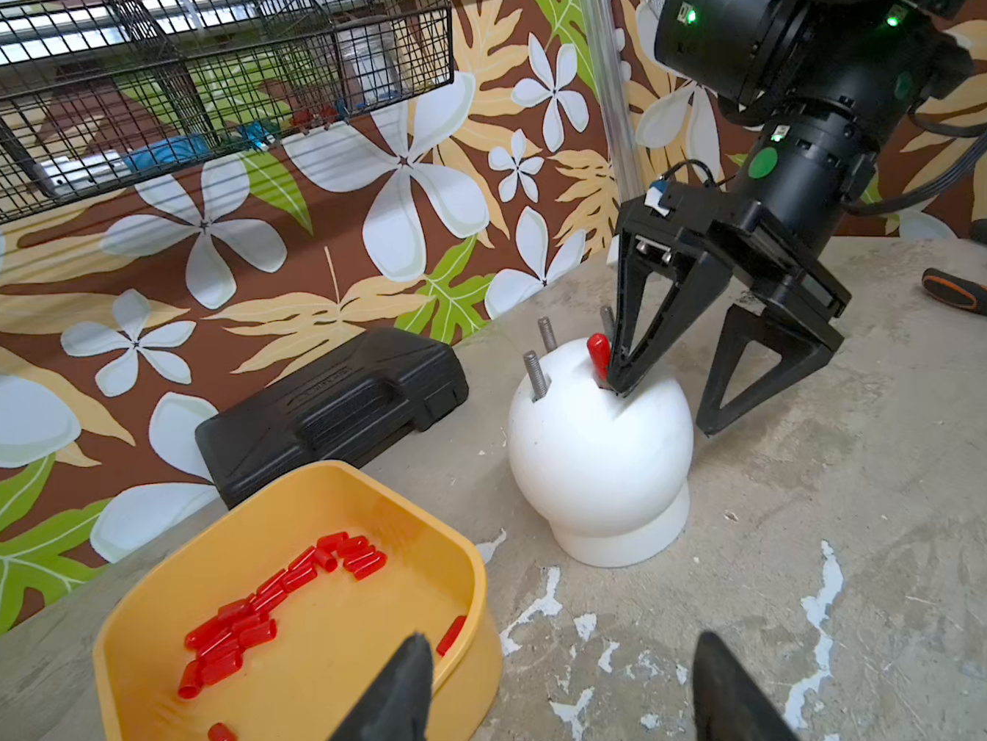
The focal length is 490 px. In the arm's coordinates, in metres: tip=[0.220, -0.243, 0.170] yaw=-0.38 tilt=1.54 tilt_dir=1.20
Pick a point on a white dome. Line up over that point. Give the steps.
White dome: pixel (596, 468)
Spot straight below the gripper: below the picture
Gap right in the picture ≈ -0.003 m
Gap up in the picture ≈ 0.154 m
Picture right, in the arm's axes = (cos(yaw), sin(yaw)) = (cos(-0.38), sin(-0.38)) = (0.929, -0.371)
Picture up, in the arm's axes = (-sin(yaw), cos(yaw)) = (0.371, 0.929)
Move = gap right * picture right + gap up * picture up = -0.003 * (0.929, -0.371) + 0.154 * (0.371, 0.929) = (0.054, 0.144) m
Goal = tip + move = (0.220, -0.243) + (0.054, 0.144) = (0.274, -0.099) m
Distance to move = sqrt(0.054^2 + 0.144^2) = 0.154 m
Lined up before the move (within 0.02 m)? 0.154 >= 0.02, so no
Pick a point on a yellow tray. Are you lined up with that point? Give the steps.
Yellow tray: pixel (354, 476)
Spot straight below the gripper: below the picture
Gap right in the picture ≈ -0.180 m
Gap up in the picture ≈ 0.218 m
Picture right, in the arm's axes = (cos(yaw), sin(yaw)) = (cos(-0.38), sin(-0.38)) = (0.929, -0.371)
Picture up, in the arm's axes = (-sin(yaw), cos(yaw)) = (0.371, 0.929)
Move = gap right * picture right + gap up * picture up = -0.180 * (0.929, -0.371) + 0.218 * (0.371, 0.929) = (-0.086, 0.269) m
Goal = tip + move = (0.220, -0.243) + (-0.086, 0.269) = (0.134, 0.026) m
Distance to move = sqrt((-0.086)^2 + 0.269^2) = 0.282 m
Lined up (within 0.02 m)? 0.282 >= 0.02, so no
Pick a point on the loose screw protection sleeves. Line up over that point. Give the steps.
Loose screw protection sleeves: pixel (246, 630)
Spot straight below the gripper: below the picture
Gap right in the picture ≈ -0.264 m
Gap up in the picture ≈ 0.159 m
Picture right, in the arm's axes = (cos(yaw), sin(yaw)) = (cos(-0.38), sin(-0.38)) = (0.929, -0.371)
Picture up, in the arm's axes = (-sin(yaw), cos(yaw)) = (0.371, 0.929)
Move = gap right * picture right + gap up * picture up = -0.264 * (0.929, -0.371) + 0.159 * (0.371, 0.929) = (-0.186, 0.246) m
Goal = tip + move = (0.220, -0.243) + (-0.186, 0.246) = (0.034, 0.003) m
Distance to move = sqrt((-0.186)^2 + 0.246^2) = 0.308 m
Lined up before the move (within 0.02 m)? 0.308 >= 0.02, so no
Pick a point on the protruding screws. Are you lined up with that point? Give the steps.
Protruding screws: pixel (537, 377)
Spot straight below the gripper: below the picture
Gap right in the picture ≈ -0.027 m
Gap up in the picture ≈ 0.189 m
Picture right, in the arm's axes = (cos(yaw), sin(yaw)) = (cos(-0.38), sin(-0.38)) = (0.929, -0.371)
Picture up, in the arm's axes = (-sin(yaw), cos(yaw)) = (0.371, 0.929)
Move = gap right * picture right + gap up * picture up = -0.027 * (0.929, -0.371) + 0.189 * (0.371, 0.929) = (0.045, 0.186) m
Goal = tip + move = (0.220, -0.243) + (0.045, 0.186) = (0.265, -0.057) m
Distance to move = sqrt(0.045^2 + 0.186^2) = 0.191 m
Lined up (within 0.02 m)? 0.191 >= 0.02, so no
